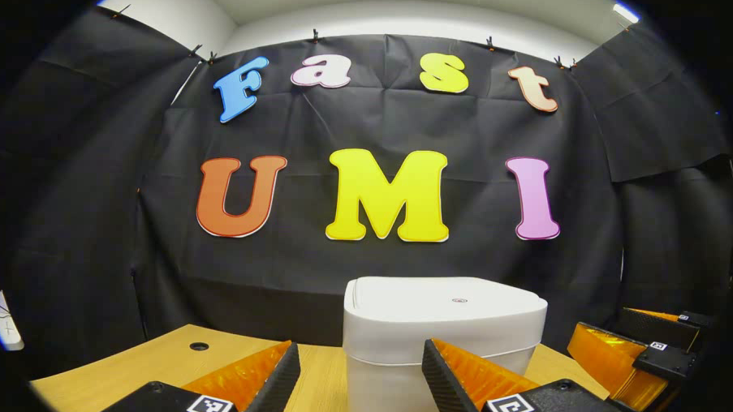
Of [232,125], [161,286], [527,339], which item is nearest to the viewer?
[527,339]

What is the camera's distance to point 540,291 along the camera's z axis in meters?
0.610

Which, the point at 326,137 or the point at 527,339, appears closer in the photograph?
the point at 527,339

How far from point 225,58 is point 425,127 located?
93.2cm

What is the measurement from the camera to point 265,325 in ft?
1.968

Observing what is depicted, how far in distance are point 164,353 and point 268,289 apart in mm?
354

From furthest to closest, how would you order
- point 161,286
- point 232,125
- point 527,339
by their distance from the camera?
point 232,125
point 161,286
point 527,339

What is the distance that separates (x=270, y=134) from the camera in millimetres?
756

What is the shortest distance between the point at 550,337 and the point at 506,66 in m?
1.140

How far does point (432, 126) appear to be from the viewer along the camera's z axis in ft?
2.456

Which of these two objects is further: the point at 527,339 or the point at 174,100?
the point at 174,100

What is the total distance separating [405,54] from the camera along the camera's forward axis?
2.725 ft

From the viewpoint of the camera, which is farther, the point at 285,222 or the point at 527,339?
the point at 285,222

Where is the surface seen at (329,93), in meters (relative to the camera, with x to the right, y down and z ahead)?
(-0.120, -0.431, 0.789)

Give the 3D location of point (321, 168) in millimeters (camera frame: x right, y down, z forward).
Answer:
(-125, -123, 720)

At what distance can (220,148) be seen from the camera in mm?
745

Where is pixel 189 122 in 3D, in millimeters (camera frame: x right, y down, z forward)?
(-629, -368, 730)

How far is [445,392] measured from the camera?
8.5 centimetres

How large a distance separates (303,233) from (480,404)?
643 mm

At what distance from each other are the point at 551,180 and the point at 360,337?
0.797 meters

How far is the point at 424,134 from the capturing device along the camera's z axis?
741 millimetres

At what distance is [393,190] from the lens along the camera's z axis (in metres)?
0.692

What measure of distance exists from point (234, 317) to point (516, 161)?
3.220 ft
